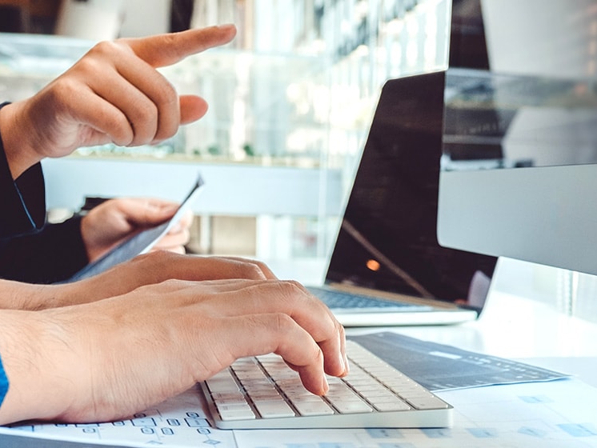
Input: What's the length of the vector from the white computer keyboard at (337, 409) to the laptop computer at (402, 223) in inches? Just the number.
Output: 19.4
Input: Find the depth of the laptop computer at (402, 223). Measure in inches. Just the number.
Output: 34.4
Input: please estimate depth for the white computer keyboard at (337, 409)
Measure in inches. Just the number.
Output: 15.7
